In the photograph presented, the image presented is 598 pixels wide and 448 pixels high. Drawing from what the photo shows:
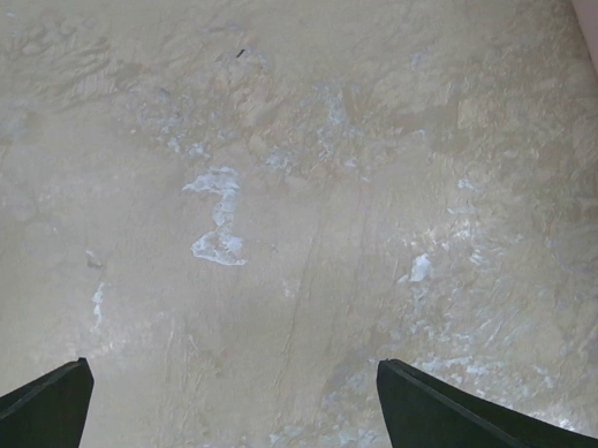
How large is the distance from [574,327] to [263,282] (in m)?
0.17

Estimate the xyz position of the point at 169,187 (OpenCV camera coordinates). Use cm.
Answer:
(-7.8, -2.2, 29.5)

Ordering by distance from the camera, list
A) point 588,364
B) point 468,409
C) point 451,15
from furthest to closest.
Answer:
1. point 451,15
2. point 588,364
3. point 468,409

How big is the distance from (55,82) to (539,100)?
0.940 ft

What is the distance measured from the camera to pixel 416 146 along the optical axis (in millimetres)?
291

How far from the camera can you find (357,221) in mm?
287

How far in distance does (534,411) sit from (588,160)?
0.14 m

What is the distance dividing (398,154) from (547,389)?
0.15 metres

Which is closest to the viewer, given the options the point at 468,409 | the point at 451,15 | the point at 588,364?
the point at 468,409

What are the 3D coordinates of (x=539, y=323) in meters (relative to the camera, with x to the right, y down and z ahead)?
(0.126, 0.053, 0.277)

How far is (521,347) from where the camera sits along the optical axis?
276 mm

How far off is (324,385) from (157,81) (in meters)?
0.21

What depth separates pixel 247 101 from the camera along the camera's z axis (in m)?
0.30

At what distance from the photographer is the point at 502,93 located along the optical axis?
0.29 m

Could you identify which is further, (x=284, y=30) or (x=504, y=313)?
(x=284, y=30)

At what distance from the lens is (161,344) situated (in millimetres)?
285

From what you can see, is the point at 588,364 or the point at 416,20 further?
the point at 416,20

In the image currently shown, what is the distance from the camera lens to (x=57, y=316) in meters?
0.29

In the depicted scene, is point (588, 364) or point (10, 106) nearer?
point (588, 364)

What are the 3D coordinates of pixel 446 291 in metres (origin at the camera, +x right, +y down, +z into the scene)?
(0.079, 0.037, 0.281)

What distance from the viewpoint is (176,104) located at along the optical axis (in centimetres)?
30.1

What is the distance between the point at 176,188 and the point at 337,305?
0.381 feet

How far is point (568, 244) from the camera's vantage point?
0.28m
